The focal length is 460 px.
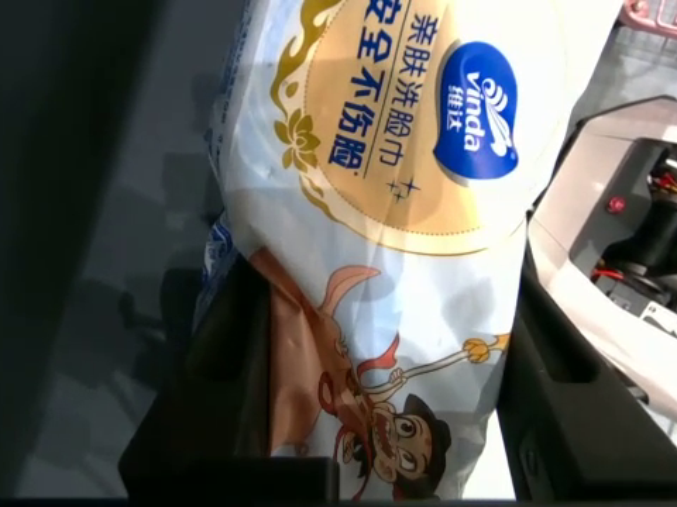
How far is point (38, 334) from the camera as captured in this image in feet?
0.734

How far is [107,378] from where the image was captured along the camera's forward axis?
0.224 meters

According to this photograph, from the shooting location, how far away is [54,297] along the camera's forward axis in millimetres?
224

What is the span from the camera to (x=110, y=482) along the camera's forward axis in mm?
226

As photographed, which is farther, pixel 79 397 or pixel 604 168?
pixel 604 168

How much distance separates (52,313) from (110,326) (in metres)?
0.028

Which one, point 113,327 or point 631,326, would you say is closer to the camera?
point 113,327

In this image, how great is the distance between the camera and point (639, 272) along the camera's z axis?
784 millimetres

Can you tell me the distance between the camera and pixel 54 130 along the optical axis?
22.0cm

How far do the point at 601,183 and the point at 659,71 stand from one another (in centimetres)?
35.1

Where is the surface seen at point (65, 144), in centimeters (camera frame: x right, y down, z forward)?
(-13.1, -5.2, 22.1)

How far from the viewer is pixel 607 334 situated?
797 mm

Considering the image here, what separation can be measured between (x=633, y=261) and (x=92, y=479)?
2.782 ft

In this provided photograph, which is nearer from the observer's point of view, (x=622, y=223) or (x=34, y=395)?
(x=34, y=395)

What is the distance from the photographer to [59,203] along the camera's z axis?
0.222 metres

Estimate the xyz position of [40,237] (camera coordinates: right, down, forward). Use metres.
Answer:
(-0.145, -0.008, 0.223)

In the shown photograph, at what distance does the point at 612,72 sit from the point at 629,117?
0.639 ft

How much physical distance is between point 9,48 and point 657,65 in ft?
3.623

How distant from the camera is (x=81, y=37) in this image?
0.716 ft

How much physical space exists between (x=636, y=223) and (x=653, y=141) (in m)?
0.143

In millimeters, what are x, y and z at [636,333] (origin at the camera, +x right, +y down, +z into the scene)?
(521, 139, 797)
